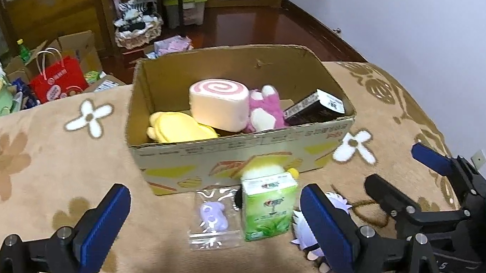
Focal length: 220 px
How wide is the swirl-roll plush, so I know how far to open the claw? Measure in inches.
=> 3.1
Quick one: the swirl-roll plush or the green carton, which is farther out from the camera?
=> swirl-roll plush
